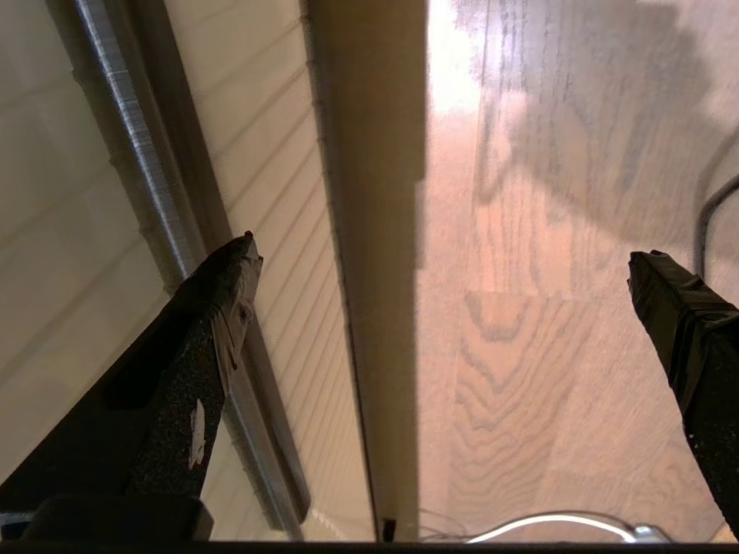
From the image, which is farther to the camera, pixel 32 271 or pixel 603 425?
pixel 603 425

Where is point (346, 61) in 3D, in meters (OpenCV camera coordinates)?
(-0.015, -0.155, 0.364)

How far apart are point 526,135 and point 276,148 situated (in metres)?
0.222

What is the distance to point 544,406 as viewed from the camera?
22.83 inches

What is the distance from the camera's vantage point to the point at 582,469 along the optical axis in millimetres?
646

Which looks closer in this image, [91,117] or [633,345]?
[91,117]

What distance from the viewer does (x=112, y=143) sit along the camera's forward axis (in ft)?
0.442

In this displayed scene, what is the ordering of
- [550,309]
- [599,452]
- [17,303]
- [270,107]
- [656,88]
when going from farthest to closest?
[599,452] → [550,309] → [656,88] → [270,107] → [17,303]

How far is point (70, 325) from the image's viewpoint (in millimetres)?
129

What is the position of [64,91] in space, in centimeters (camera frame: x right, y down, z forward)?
(-6.8, -4.2, 11.8)

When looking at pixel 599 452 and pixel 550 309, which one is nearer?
pixel 550 309

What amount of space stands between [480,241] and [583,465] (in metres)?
0.386

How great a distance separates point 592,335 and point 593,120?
0.750 feet

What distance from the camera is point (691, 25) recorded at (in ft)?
0.997

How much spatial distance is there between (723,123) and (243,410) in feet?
1.212

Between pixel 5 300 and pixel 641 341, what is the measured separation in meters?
0.515

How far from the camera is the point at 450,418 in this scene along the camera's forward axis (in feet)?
2.064

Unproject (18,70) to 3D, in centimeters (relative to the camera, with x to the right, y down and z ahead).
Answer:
(-7.1, -4.2, 10.7)

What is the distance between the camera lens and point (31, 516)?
2.57 inches

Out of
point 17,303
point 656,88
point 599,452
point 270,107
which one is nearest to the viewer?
point 17,303

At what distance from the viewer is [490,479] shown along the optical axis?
70.7 cm

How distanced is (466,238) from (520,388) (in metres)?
0.220

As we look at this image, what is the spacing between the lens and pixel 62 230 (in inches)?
4.84
